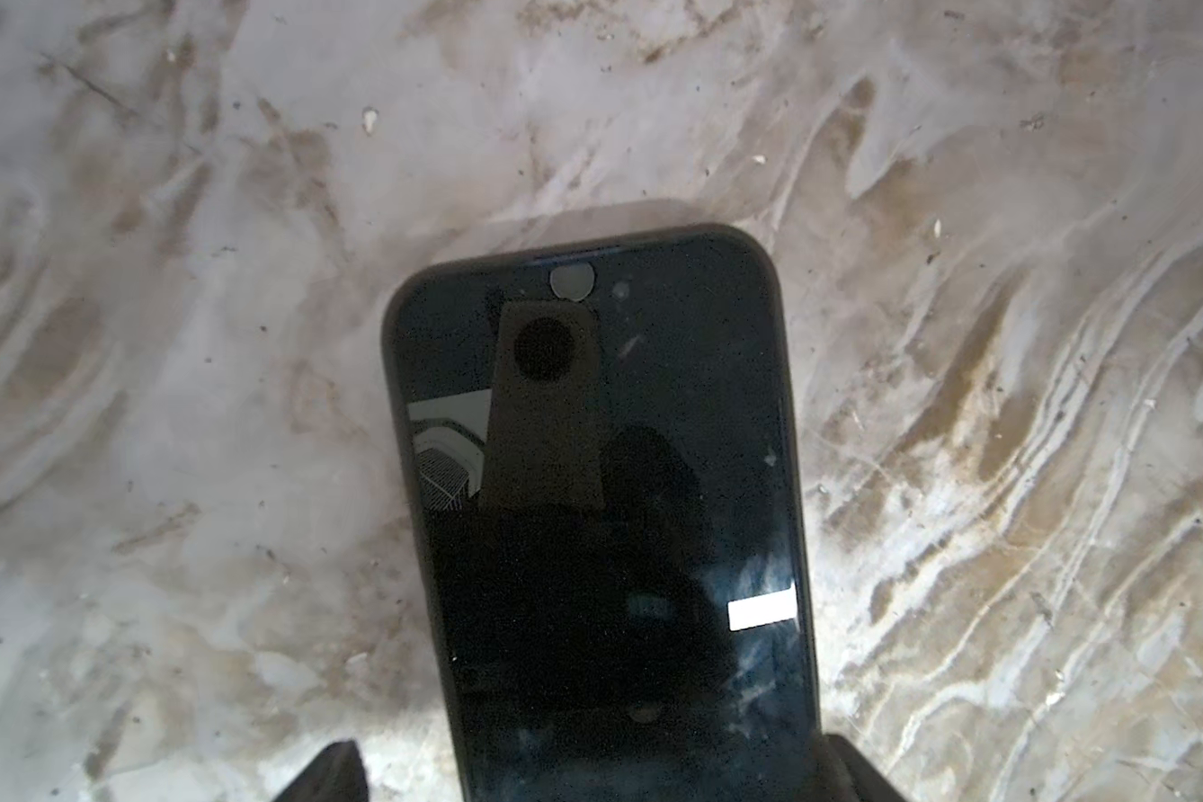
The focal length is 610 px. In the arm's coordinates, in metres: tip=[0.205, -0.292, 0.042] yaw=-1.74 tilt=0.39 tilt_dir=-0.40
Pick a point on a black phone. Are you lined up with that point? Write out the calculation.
Black phone: at (601, 577)
Going straight down, the gripper lands at: (569, 690)
Error right in the picture ≈ 0.006 m
Error up in the picture ≈ 0.021 m
Picture right, in the arm's axes = (cos(yaw), sin(yaw)) = (cos(-1.74), sin(-1.74)) = (-0.168, -0.986)
Picture up, in the arm's axes = (-sin(yaw), cos(yaw)) = (0.986, -0.168)
Move = error right · picture right + error up · picture up = 0.006 · (-0.168, -0.986) + 0.021 · (0.986, -0.168) = (0.020, -0.009) m
New position = tip + move = (0.205, -0.292) + (0.020, -0.009) = (0.225, -0.301) m
Distance to move = √(0.020² + (-0.009)²) = 0.022 m
Lined up (within 0.02 m)? 0.022 ≥ 0.02, so no
